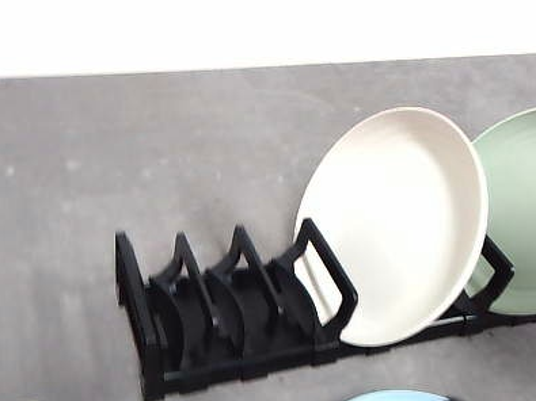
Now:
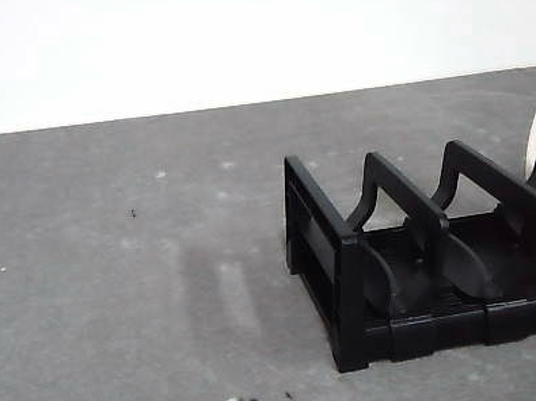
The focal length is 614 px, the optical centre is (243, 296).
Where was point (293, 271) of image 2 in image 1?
[121, 304]
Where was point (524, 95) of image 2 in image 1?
[328, 103]
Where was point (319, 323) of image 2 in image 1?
[135, 358]
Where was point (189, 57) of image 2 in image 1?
[35, 28]
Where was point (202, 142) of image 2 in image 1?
[49, 129]
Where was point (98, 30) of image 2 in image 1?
out of view
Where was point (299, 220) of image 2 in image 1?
[124, 279]
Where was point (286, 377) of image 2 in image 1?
out of view
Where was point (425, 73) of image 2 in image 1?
[255, 59]
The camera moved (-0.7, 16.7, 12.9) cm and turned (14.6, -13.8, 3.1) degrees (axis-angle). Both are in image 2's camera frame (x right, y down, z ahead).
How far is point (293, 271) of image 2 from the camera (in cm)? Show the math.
Match in image 1: (121, 304)
Lens distortion: small
Without the rotation = (121, 304) rotated by (-14.6, 13.8, -3.1) degrees = (274, 466)
Disparity in y = 466 - 271 = 195 px
Pixels from centre = 466 - 296 = 170 px
Depth = (focal length × move down - pixels from centre × move ahead) / disparity = (614 × 16.7 - 170 × 12.9) / 195 = (10253.8 - 2193) / 195 = 8060.8 / 195 = 41.3 cm
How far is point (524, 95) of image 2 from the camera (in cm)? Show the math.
Match in image 1: (328, 103)
Lens distortion: small
Without the rotation = (328, 103) rotated by (-14.6, 13.8, -3.1) degrees = (473, 251)
Disparity in y = 251 - 95 = 156 px
Pixels from centre = 251 - 296 = -45 px
Depth = (focal length × move down - pixels from centre × move ahead) / disparity = (614 × 16.7 - (-45) × 12.9) / 156 = (10253.8 - (-580.5)) / 156 = 10834.3 / 156 = 69.5 cm
